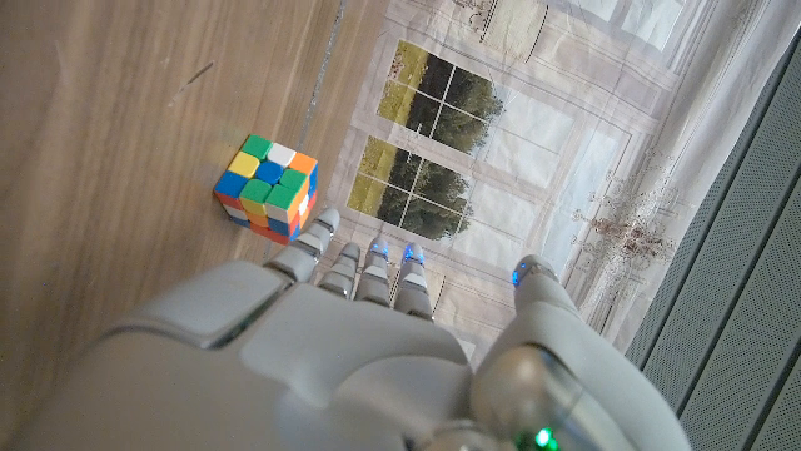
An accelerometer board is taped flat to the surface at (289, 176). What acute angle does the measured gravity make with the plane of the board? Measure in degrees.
1°

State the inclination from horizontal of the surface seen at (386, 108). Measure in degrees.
89°

